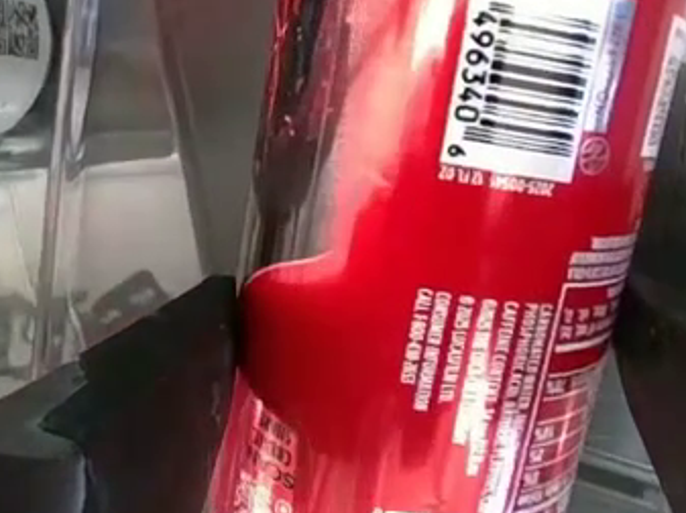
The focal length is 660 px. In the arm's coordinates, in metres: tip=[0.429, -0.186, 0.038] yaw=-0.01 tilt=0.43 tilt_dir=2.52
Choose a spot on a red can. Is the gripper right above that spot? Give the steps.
Red can: pixel (452, 235)
Spot straight below the gripper: (424, 313)
Error right in the picture ~ 0.011 m
Error up in the picture ~ 0.017 m
Picture right, in the arm's axes = (cos(yaw), sin(yaw)) = (cos(-0.01), sin(-0.01)) = (1.000, -0.010)
Picture up, in the arm's axes = (-sin(yaw), cos(yaw)) = (0.010, 1.000)
Move = error right * picture right + error up * picture up = 0.011 * (1.000, -0.010) + 0.017 * (0.010, 1.000) = (0.011, 0.017) m
Goal = tip + move = (0.429, -0.186) + (0.011, 0.017) = (0.440, -0.169) m
Distance to move = sqrt(0.011**2 + 0.017**2) = 0.02025 m
Lined up (within 0.02 m)? 0.02025 >= 0.02, so no
